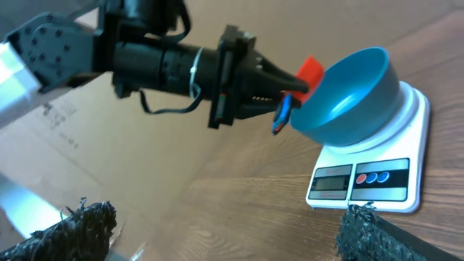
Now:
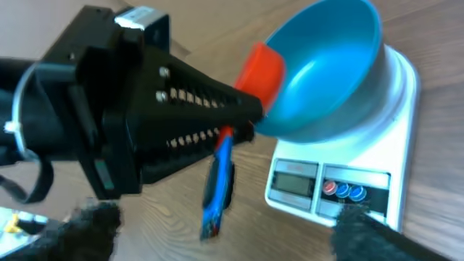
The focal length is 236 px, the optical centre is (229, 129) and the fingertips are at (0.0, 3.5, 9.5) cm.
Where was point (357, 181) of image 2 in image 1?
[383, 169]
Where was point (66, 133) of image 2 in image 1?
[217, 75]
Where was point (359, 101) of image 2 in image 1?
[378, 104]
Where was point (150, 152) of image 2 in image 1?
[249, 96]
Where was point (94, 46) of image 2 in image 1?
[238, 37]
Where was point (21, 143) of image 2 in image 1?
[192, 78]
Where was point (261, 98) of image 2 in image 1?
[308, 82]
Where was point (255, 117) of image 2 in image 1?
[304, 90]
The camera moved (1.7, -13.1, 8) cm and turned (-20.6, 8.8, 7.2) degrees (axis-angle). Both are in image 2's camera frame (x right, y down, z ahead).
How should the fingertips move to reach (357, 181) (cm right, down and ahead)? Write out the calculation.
In image 1: (383, 169)
Lens distortion: small
Without the rotation = (383, 169) rotated by (20.6, -8.8, -7.2) degrees = (336, 67)
Disparity in y = 67 - 181 = -114 px
Pixels from centre = 67 - 129 = -62 px
Depth = (focal length × move down - pixels from centre × move ahead) / disparity = (236 × (-13.1) - (-62) × 8) / (-114) = (-3091.6 - (-496)) / (-114) = -2595.6 / (-114) = 22.8 cm
Right of the camera = (x - centre x) × depth / focal length = (357 - 229) × 22.8 / 236 = 12.4 cm
Down from the camera = (y - centre y) × depth / focal length = (181 - 129) × 22.8 / 236 = 5.0 cm
From the fingertips = (right, down, depth) - fingertips = (12.4, 5.0, 22.8) - (0.0, 3.5, 9.5) = (12.4, 1.5, 13.3) cm
Between the fingers? no
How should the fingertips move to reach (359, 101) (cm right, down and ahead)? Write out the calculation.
In image 1: (378, 104)
Lens distortion: small
Without the rotation = (378, 104) rotated by (20.6, -8.8, -7.2) degrees = (336, -1)
Disparity in y = -1 - 101 = -102 px
Pixels from centre = -1 - 129 = -130 px
Depth = (focal length × move down - pixels from centre × move ahead) / disparity = (236 × (-13.1) - (-130) × 8) / (-102) = (-3091.6 - (-1040)) / (-102) = -2051.6 / (-102) = 20.1 cm
Right of the camera = (x - centre x) × depth / focal length = (359 - 229) × 20.1 / 236 = 11.1 cm
Down from the camera = (y - centre y) × depth / focal length = (101 - 129) × 20.1 / 236 = -2.4 cm
From the fingertips = (right, down, depth) - fingertips = (11.1, -2.4, 20.1) - (0.0, 3.5, 9.5) = (11.1, -5.9, 10.6) cm
Between the fingers? no
